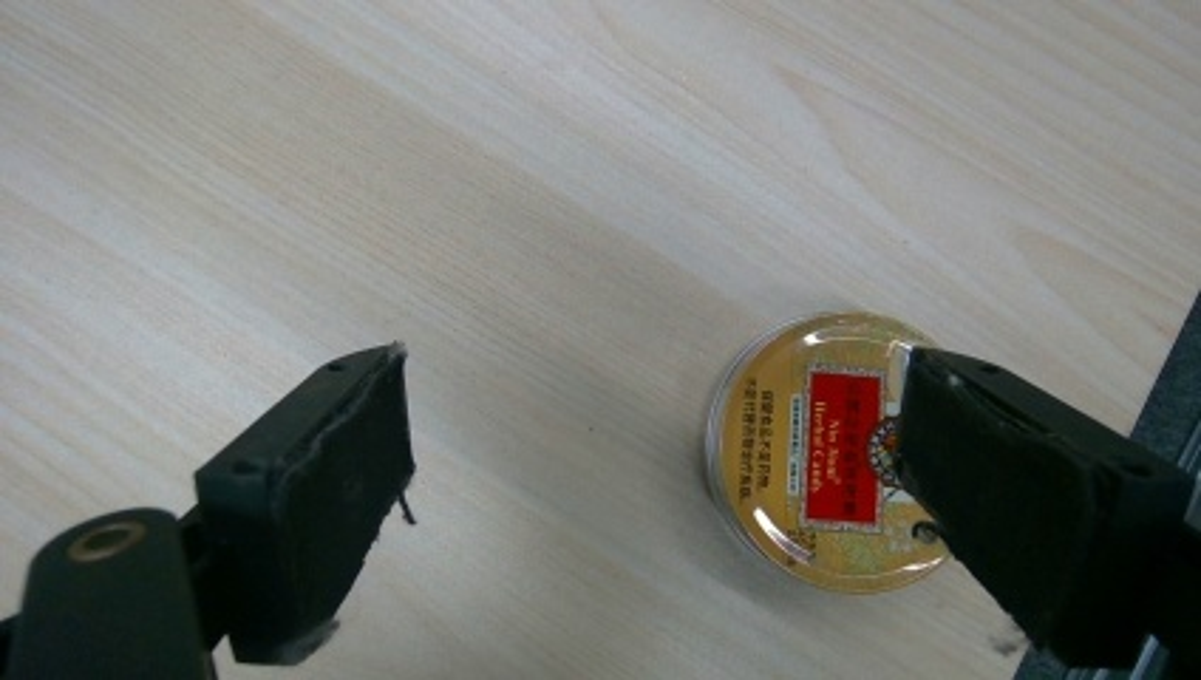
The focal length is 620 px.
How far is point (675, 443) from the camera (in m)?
0.172
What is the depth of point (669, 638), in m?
0.167
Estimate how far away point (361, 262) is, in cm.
17.3
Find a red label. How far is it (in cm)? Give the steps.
Pixel: (845, 392)
Edges: (842, 375), (842, 522)
Apparent size = 522 - 375 = 147 px
Actual size ≈ 3.6 cm
Depth = focal length * actual size / apparent size = 620 * 3.6 / 147 = 15.2 cm
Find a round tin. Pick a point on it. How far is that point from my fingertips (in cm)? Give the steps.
Where the fingertips would meet: at (648, 375), depth ≈ 11.2 cm
Round tin: at (814, 502), depth ≈ 14.8 cm
Ahead = object depth - fingertip depth = 14.8 - 11.2 = 3.6 cm
Right of the fingertips ≈ 4.3 cm
Down from the fingertips ≈ 3.3 cm
Total distance = sqrt(ahead^2 + right^2 + down^2) = sqrt(3.6^2 + 4.3^2 + 3.3^2) = 6.5 cm
